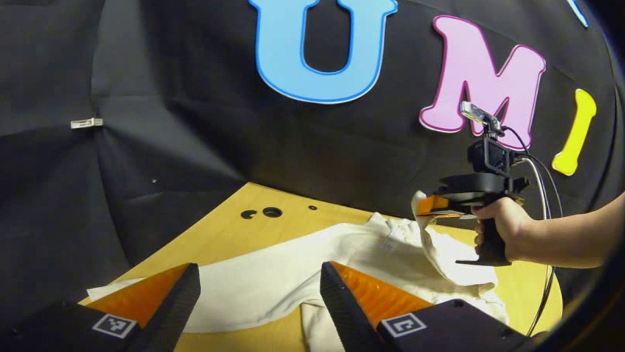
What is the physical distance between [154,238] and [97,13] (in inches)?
33.32

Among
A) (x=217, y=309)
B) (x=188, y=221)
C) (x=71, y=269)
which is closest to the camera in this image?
(x=217, y=309)

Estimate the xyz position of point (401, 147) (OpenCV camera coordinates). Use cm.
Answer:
(22.4, -7.4, 59.0)

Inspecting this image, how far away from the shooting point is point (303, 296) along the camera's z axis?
38.9cm

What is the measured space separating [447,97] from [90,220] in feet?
3.30

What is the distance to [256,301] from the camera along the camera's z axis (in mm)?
371

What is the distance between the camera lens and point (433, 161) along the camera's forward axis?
58.8cm

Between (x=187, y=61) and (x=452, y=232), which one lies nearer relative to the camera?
(x=187, y=61)

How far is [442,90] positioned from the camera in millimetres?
483

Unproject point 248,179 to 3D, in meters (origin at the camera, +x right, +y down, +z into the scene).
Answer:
(-0.200, 0.012, 0.771)

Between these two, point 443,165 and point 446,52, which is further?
point 443,165

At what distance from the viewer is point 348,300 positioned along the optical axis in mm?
108

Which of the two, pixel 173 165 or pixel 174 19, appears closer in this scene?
pixel 174 19

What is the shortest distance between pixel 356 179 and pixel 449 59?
42.6 centimetres

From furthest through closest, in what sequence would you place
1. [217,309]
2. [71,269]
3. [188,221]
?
1. [188,221]
2. [71,269]
3. [217,309]

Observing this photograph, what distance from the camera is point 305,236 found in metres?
0.59

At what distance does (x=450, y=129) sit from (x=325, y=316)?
0.51 m

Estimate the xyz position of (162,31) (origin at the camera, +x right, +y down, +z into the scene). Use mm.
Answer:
(-406, -470, 501)

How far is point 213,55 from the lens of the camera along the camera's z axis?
53.5 cm

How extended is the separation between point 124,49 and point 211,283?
0.71m

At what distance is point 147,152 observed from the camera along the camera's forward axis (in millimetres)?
615

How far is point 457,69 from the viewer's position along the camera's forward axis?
44.9 centimetres
